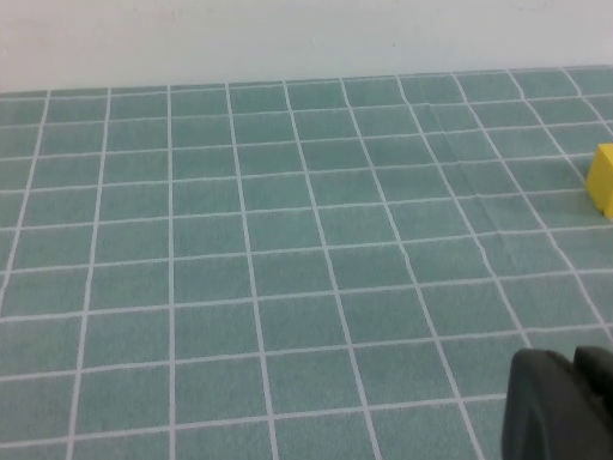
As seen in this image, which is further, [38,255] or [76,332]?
[38,255]

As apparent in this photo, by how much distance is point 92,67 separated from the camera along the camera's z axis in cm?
61.7

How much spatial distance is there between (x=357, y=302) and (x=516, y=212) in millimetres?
147

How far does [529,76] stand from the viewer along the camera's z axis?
0.66 m

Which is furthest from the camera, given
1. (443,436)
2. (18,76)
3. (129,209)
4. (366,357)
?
(18,76)

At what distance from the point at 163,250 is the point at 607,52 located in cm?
46.0

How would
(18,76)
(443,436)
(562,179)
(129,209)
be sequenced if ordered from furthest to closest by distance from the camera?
(18,76) > (562,179) > (129,209) > (443,436)

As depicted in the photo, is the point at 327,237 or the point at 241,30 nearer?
the point at 327,237

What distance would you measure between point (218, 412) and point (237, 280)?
9.7cm

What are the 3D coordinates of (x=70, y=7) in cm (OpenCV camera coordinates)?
(-19.0, -17.9, 58.3)

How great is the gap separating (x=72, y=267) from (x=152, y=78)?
9.34 inches

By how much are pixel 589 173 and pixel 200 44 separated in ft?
1.07

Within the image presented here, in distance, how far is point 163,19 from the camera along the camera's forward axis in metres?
0.60

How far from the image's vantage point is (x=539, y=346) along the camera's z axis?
41.6 cm

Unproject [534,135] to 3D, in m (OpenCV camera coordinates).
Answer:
(0.182, -0.075, 0.588)

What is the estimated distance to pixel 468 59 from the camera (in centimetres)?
66.3

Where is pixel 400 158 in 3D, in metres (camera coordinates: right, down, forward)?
(0.072, -0.055, 0.557)

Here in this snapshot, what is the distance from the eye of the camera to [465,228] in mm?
495

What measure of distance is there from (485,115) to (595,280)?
0.20 meters

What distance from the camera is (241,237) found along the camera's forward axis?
1.574 ft

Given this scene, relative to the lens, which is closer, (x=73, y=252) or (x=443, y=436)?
(x=443, y=436)

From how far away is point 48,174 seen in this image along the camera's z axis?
20.79 inches

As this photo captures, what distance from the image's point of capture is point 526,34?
65.6cm
